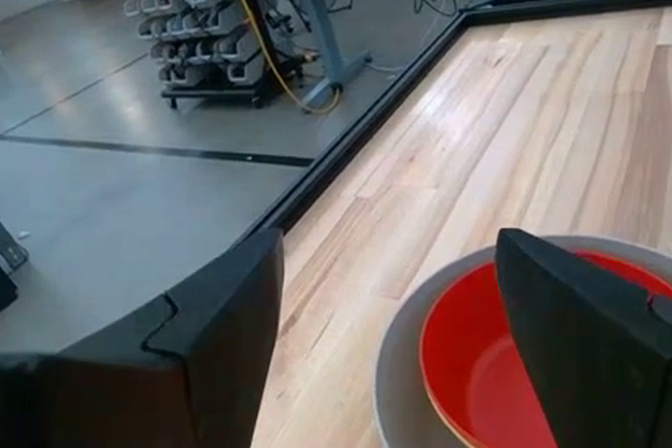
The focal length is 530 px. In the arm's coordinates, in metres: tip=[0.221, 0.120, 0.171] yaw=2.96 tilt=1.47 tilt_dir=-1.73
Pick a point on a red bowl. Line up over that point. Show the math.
Red bowl: pixel (477, 378)
Spot straight below the gripper: below the picture
Error right in the picture ≈ 0.013 m
Error up in the picture ≈ 0.087 m
Picture right, in the arm's axes = (cos(yaw), sin(yaw)) = (cos(2.96), sin(2.96)) = (-0.984, 0.181)
Picture up, in the arm's axes = (-sin(yaw), cos(yaw)) = (-0.181, -0.984)
Move = error right × picture right + error up × picture up = 0.013 × (-0.984, 0.181) + 0.087 × (-0.181, -0.984) = (-0.029, -0.083) m
Target = tip + move = (0.221, 0.120) + (-0.029, -0.083) = (0.192, 0.037) m
Length of the move = √((-0.029)² + (-0.083)²) = 0.088 m
Already lined up (within 0.02 m)? 0.088 ≥ 0.02, so no
